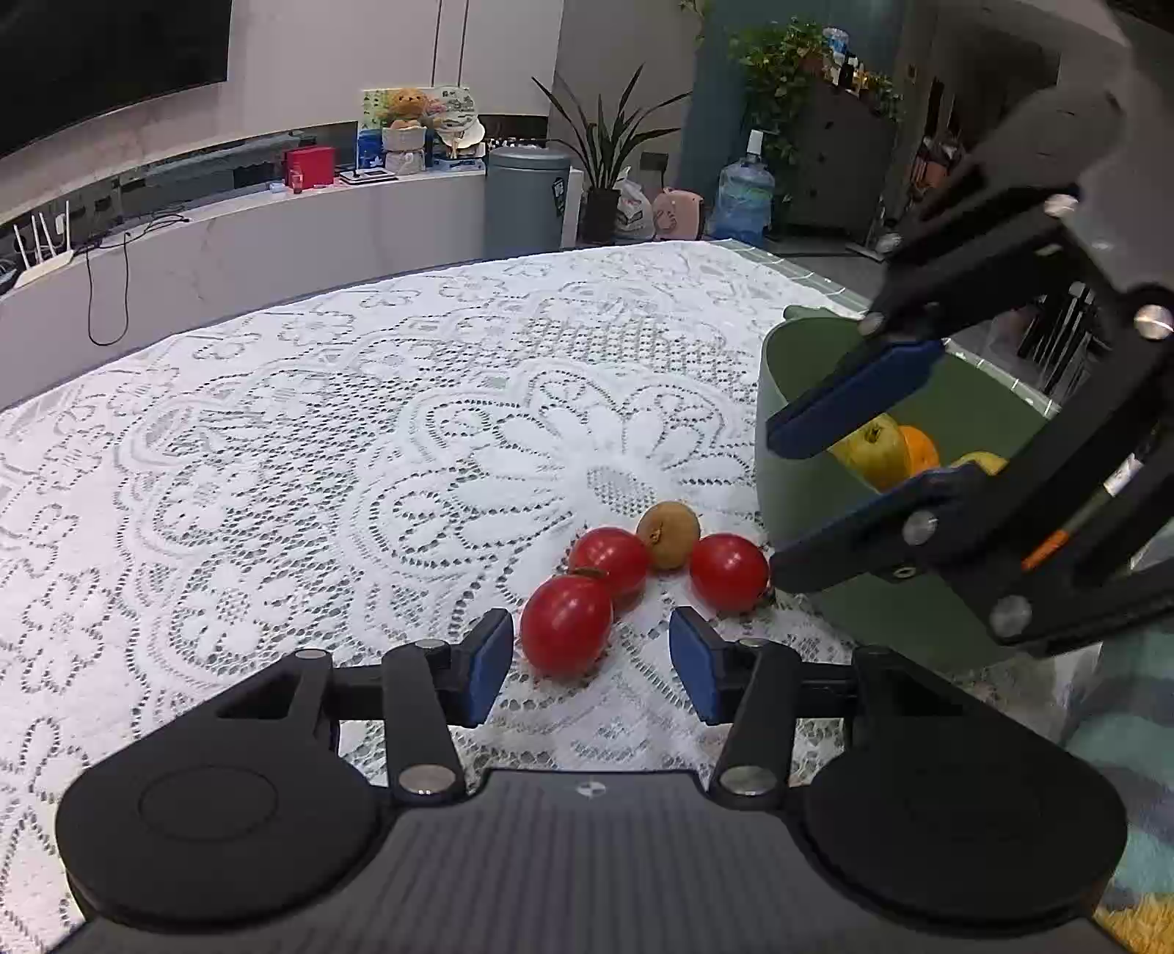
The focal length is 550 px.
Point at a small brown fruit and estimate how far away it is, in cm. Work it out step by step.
Location: (668, 534)
Edge pixels: (657, 503), (685, 566)
Size in the image = sqrt((685 - 657)^2 + (566 - 503)^2) = 69 px
Physical size: about 2.8 cm
Depth = focal length * physical size / size in the image = 550 * 2.8 / 69 = 22.3 cm
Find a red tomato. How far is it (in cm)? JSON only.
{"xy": [567, 624], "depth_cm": 16.8}
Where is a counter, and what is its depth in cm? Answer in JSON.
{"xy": [294, 441], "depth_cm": 25.7}
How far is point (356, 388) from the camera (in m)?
0.300
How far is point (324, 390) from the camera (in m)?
0.294
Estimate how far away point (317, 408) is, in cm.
28.1
